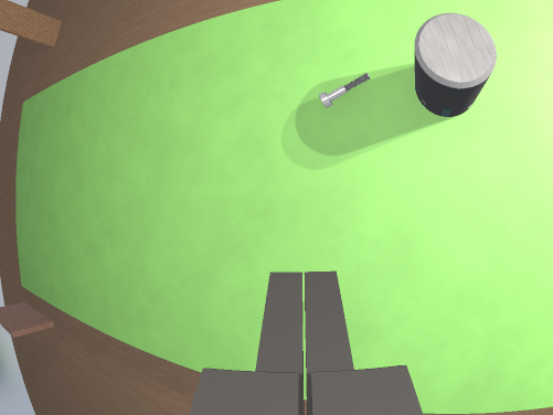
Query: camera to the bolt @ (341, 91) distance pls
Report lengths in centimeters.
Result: Around 35.0 centimeters.
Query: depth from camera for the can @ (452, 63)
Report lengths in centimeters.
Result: 21.5 centimeters.
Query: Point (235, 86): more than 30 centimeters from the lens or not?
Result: yes
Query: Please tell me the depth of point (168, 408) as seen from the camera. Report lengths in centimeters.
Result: 174.7 centimeters.
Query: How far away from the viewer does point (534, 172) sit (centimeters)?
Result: It's roughly 27.4 centimeters from the lens.
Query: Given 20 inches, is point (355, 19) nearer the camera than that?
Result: yes
